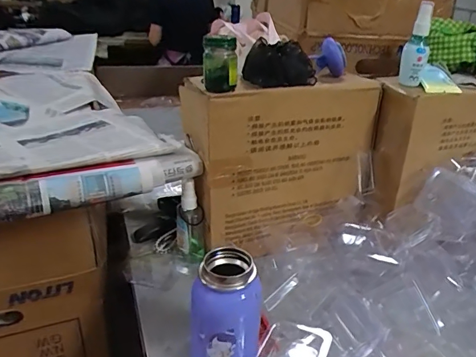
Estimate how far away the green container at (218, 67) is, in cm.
53.5
